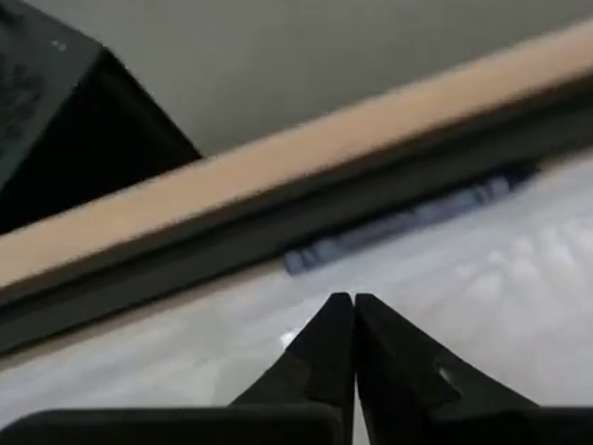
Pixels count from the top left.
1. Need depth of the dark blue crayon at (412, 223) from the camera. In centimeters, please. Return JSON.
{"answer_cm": 16.9}
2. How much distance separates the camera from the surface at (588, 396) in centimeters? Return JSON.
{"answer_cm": 14.3}
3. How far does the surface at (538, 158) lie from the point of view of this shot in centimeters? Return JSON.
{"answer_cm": 16.3}
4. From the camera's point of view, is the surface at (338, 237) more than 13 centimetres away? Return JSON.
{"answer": true}
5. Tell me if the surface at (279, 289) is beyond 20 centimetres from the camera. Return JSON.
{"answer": false}
